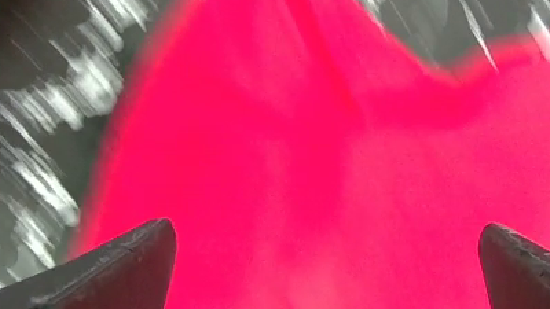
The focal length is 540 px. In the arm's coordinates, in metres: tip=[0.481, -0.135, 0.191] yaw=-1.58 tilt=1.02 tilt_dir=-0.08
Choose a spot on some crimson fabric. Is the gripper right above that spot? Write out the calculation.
Crimson fabric: at (329, 173)
Going straight down, the gripper lands at: (297, 246)
Gap right in the image ≈ 0.018 m
Gap up in the image ≈ 0.045 m
Image right, in the arm's axes = (cos(yaw), sin(yaw)) = (cos(-1.58), sin(-1.58)) = (-0.009, -1.000)
Image up, in the arm's axes = (-sin(yaw), cos(yaw)) = (1.000, -0.009)
Move = gap right * image right + gap up * image up = 0.018 * (-0.009, -1.000) + 0.045 * (1.000, -0.009) = (0.045, -0.018) m
New position = tip + move = (0.481, -0.135) + (0.045, -0.018) = (0.526, -0.153) m
Distance to move = sqrt(0.045^2 + (-0.018)^2) = 0.048 m
Lined up (within 0.02 m)? 0.048 >= 0.02, so no
